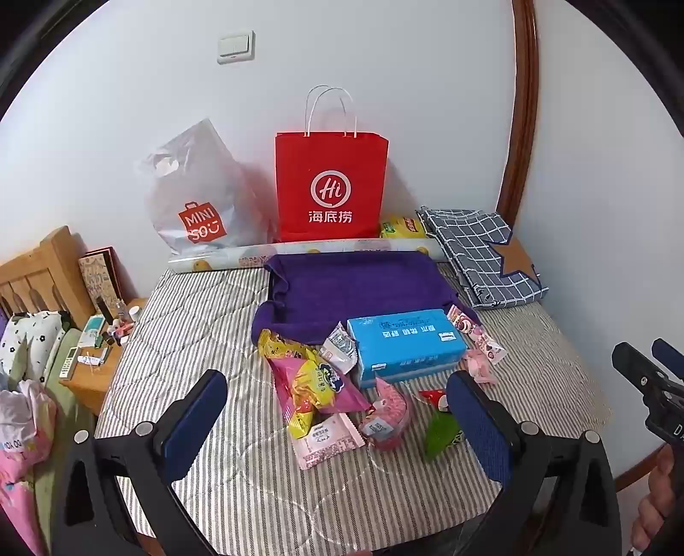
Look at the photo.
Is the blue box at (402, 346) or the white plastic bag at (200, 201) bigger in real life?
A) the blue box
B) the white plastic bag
B
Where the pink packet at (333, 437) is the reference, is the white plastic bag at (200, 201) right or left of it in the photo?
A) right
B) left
B
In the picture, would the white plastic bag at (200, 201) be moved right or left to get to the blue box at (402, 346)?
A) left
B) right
B
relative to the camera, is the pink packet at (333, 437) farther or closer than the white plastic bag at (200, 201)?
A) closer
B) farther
A
